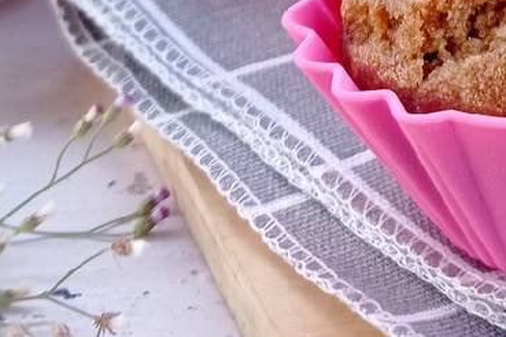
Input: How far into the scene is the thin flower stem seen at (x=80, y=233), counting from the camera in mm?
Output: 283 mm or so.
